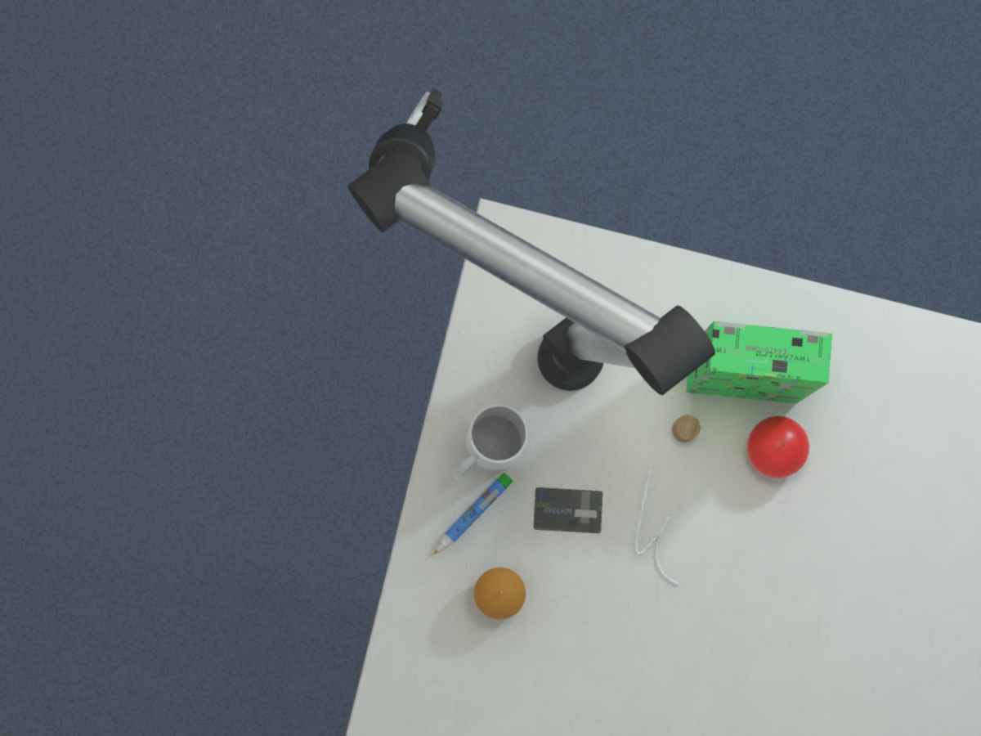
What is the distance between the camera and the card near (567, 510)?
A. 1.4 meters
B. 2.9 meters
B.
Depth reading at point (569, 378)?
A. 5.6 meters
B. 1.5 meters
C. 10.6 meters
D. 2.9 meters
D.
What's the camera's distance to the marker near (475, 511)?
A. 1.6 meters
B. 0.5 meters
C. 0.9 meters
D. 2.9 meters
D.
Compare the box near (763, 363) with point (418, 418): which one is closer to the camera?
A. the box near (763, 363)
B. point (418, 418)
A.
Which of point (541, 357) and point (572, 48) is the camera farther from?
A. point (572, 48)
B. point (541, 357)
A.
